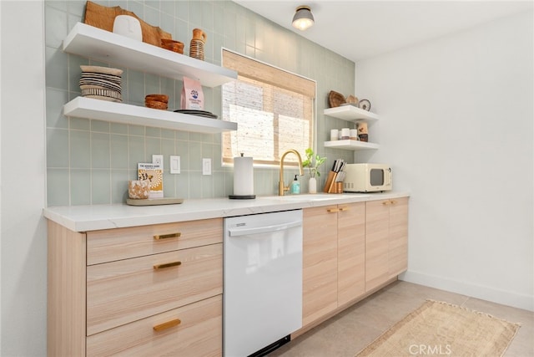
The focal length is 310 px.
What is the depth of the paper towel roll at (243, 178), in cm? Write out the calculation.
Edge pixels: (243, 155), (242, 196)
True size ≈ 28.5 cm
Apparent size = √((243 - 242)² + (196 - 155)²) = 41 px
Distance from the camera = focal length · true size / apparent size = 310 · 28.5 / 41 = 215.5 cm
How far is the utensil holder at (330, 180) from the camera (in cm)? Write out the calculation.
Edge pixels: (332, 171), (327, 193)
True size ≈ 22.4 cm
Apparent size = √((332 - 327)² + (193 - 171)²) = 23 px
Distance from the camera = focal length · true size / apparent size = 310 · 22.4 / 23 = 301.9 cm
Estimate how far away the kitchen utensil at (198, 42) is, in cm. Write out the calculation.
Edge pixels: (199, 28), (196, 58)
True size ≈ 18.6 cm
Apparent size = √((199 - 196)² + (58 - 28)²) = 30 px
Distance from the camera = focal length · true size / apparent size = 310 · 18.6 / 30 = 192.2 cm
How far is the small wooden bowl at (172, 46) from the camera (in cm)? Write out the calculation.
Edge pixels: (161, 42), (183, 48)
True size ≈ 13.7 cm
Apparent size = √((183 - 161)² + (48 - 42)²) = 23 px
Distance from the camera = focal length · true size / apparent size = 310 · 13.7 / 23 = 184.7 cm
